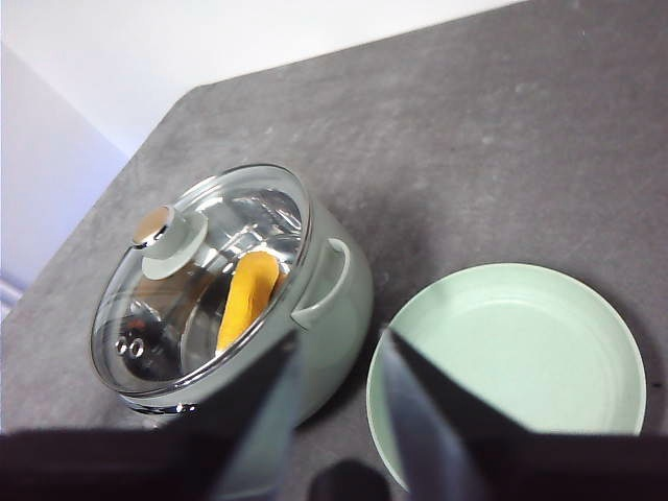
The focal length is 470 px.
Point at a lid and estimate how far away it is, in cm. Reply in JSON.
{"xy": [161, 308], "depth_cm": 49.7}
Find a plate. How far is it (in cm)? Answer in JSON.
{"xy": [523, 334], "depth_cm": 37.5}
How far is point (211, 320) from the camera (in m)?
0.522
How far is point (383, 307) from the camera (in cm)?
46.9
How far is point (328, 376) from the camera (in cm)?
39.7
